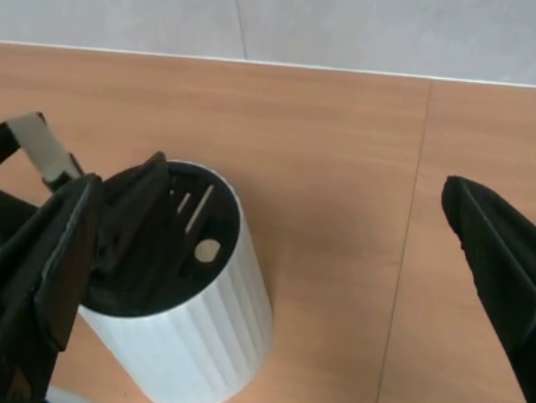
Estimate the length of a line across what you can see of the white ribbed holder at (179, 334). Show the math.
True span ~ 14.2 cm
Opposite edges: (127, 372), (260, 276)
Apparent span = sqrt((260 - 127)**2 + (372 - 276)**2) = 164 px
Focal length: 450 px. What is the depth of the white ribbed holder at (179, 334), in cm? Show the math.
Distance = focal length * true span / apparent span = 450 * 14.2 / 164 = 39.0 cm
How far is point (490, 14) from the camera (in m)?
0.57
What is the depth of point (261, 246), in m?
0.57
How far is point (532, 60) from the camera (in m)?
0.59
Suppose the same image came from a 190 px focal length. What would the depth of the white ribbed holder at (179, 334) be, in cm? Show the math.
Distance = focal length * true span / apparent span = 190 * 14.2 / 164 = 16.5 cm
